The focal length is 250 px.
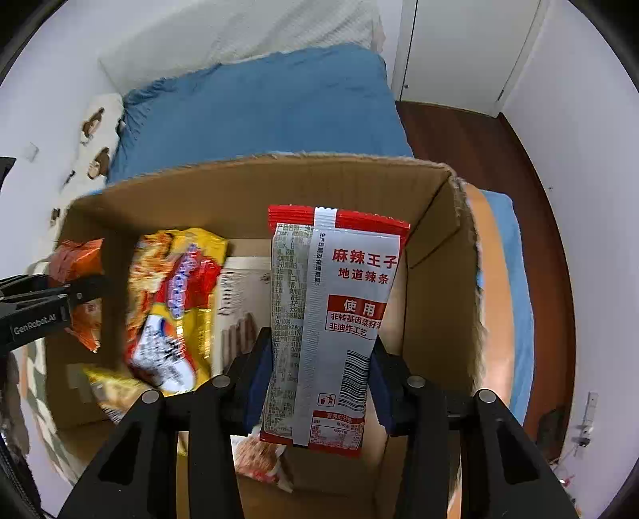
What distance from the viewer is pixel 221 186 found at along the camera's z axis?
0.13 m

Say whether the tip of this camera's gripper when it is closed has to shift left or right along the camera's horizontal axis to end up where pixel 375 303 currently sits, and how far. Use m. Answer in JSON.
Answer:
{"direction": "right", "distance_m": 0.020}

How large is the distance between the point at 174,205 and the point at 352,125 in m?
0.71

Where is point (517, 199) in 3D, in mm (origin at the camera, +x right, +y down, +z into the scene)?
(1209, -440, 1091)

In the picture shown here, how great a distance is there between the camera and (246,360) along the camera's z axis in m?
0.09

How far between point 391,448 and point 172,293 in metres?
0.22

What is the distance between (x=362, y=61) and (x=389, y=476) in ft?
4.18

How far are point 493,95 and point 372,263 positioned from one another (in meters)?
2.04

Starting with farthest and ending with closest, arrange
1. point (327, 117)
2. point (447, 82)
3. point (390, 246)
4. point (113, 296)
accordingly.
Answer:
1. point (447, 82)
2. point (327, 117)
3. point (113, 296)
4. point (390, 246)

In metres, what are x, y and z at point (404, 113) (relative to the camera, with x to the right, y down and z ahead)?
(0.550, -1.009, 1.280)

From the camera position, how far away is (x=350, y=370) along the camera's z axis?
0.322 ft

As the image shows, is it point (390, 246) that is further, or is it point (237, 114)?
point (237, 114)

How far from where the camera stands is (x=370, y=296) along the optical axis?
0.298ft

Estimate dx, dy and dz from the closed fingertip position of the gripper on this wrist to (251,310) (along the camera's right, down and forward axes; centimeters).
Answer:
(-5.1, -0.8, 4.7)

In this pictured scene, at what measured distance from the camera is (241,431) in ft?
0.20

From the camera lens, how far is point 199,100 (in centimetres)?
80.5

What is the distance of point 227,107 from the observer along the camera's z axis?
30.38 inches

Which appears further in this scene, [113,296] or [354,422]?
[113,296]

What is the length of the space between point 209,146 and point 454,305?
891mm

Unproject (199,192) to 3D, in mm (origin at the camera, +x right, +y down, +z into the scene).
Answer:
(-77, -51, 141)

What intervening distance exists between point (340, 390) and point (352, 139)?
0.74 metres

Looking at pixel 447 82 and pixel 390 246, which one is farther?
pixel 447 82

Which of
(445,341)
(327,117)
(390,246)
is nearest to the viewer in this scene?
(390,246)

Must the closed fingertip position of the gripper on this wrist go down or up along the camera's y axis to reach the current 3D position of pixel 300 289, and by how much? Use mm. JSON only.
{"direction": "up", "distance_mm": 29}

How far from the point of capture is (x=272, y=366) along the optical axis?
101 mm

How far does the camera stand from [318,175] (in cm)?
12.0

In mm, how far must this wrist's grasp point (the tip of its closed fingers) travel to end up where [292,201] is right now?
83
